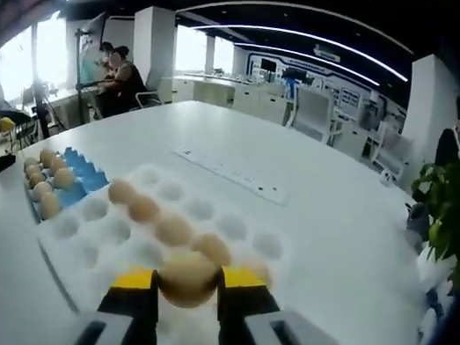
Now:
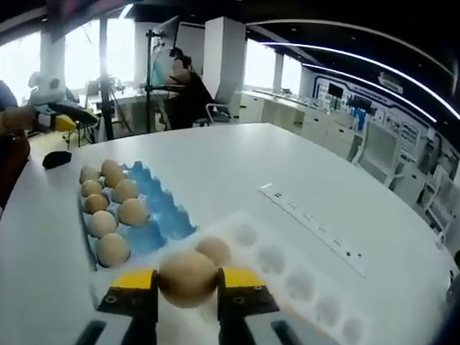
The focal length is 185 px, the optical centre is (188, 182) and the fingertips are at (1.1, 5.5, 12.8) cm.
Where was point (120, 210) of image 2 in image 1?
[54, 179]
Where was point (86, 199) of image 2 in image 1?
[29, 180]
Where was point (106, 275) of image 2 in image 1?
[49, 228]
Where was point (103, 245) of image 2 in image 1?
[43, 205]
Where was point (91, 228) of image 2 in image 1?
[34, 197]
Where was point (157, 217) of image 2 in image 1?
[82, 179]
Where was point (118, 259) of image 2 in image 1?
[53, 211]
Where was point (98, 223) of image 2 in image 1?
[39, 192]
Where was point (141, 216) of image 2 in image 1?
[70, 180]
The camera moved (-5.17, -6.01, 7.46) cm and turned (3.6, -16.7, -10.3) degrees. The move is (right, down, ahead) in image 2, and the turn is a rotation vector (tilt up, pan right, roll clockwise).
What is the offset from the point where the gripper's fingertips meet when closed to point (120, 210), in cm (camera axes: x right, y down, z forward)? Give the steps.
In image 1: (54, 179)
Lens distortion: too large to triangulate
Depth by eye ≈ 24.2 cm
Right of the camera ≈ -9.5 cm
Down from the camera ≈ 4.0 cm
From the fingertips = (right, down, depth) - fingertips = (-9.5, 4.0, 24.2) - (1.1, 5.5, 12.8) = (-10.6, -1.5, 11.4) cm
Between the fingers? no
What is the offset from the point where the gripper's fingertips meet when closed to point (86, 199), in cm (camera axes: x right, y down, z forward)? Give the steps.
In image 1: (29, 180)
Lens distortion: too large to triangulate
Depth by eye ≈ 25.1 cm
Right of the camera ≈ -15.5 cm
Down from the camera ≈ 2.6 cm
From the fingertips = (right, down, depth) - fingertips = (-15.5, 2.6, 25.1) - (1.1, 5.5, 12.8) = (-16.6, -2.9, 12.3) cm
Between the fingers? no
